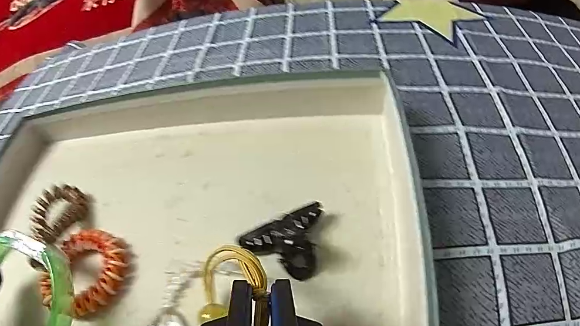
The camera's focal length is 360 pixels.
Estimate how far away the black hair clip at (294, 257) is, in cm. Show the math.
Real size ≈ 3.1 cm
Edge pixels: (276, 218), (305, 280)
Apparent size = sqrt((305 - 276)^2 + (280 - 218)^2) = 68 px
Distance = focal length * real size / apparent size = 360 * 3.1 / 68 = 16.4 cm
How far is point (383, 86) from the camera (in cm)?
19.5
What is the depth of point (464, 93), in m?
0.215
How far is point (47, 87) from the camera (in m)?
0.353
